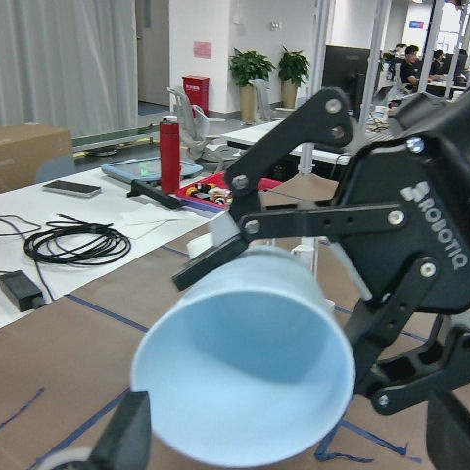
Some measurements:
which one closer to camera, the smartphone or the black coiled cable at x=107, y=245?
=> The black coiled cable.
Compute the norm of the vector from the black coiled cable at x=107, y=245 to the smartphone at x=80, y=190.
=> 389 mm.
